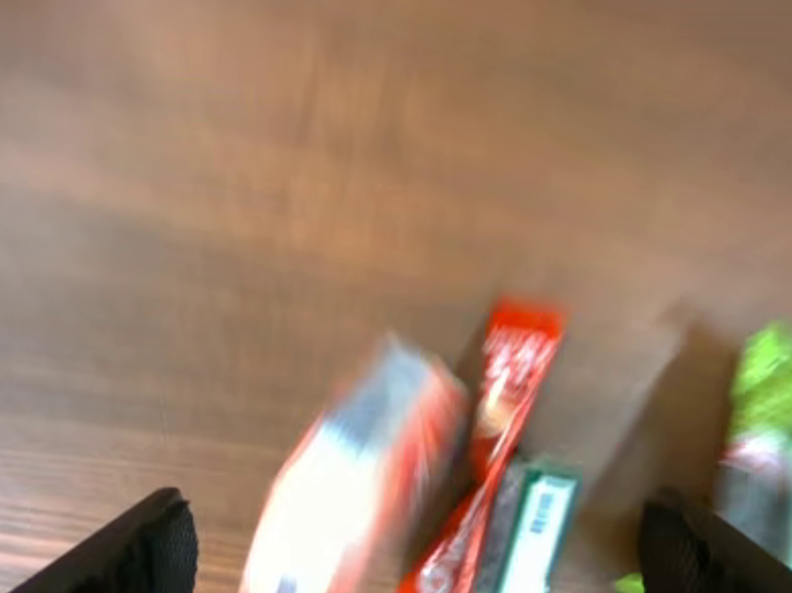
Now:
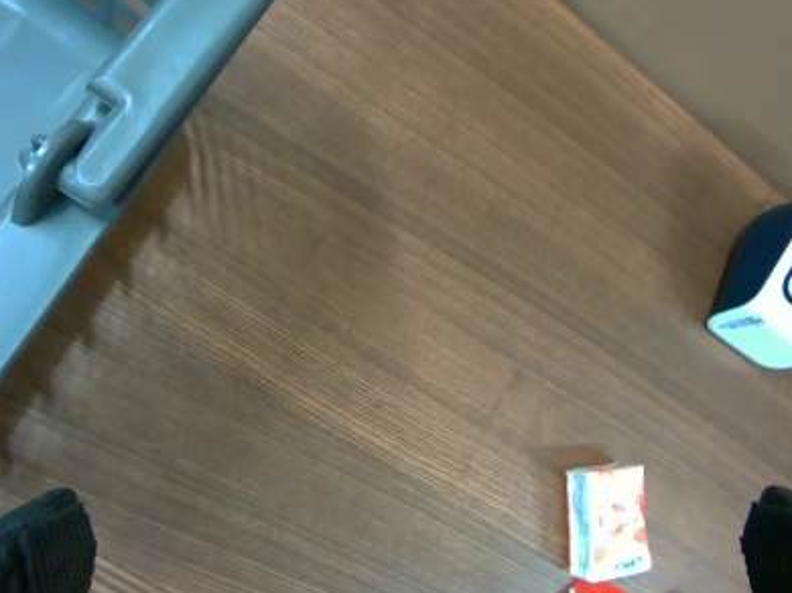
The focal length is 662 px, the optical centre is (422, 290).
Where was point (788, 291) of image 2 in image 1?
out of view
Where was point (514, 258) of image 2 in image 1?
out of view
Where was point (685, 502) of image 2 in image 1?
[669, 183]
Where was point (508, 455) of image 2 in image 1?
[351, 177]
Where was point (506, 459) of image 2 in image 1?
[349, 184]
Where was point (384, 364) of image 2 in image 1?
[94, 83]
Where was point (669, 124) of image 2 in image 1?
out of view
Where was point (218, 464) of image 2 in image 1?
out of view
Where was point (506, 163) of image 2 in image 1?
out of view
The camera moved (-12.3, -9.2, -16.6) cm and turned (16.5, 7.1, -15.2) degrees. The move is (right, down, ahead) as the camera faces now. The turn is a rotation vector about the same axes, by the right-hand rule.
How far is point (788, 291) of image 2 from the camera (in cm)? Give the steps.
Match in image 1: out of view, so can't triangulate
Estimated depth ≈ 49.2 cm
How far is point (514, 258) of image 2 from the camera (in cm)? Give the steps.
Match in image 1: out of view, so can't triangulate
Estimated depth ≈ 48.1 cm
